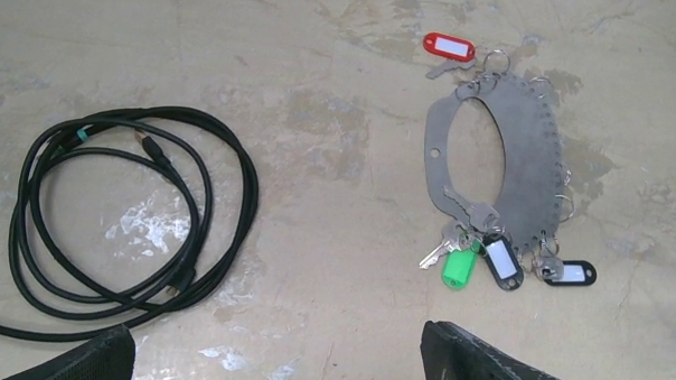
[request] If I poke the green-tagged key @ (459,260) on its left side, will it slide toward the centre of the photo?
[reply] no
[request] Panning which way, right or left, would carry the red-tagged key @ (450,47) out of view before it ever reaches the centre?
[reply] left
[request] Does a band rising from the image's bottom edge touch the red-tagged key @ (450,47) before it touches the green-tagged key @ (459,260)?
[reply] no
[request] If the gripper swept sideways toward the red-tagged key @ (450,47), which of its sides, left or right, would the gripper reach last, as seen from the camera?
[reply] right
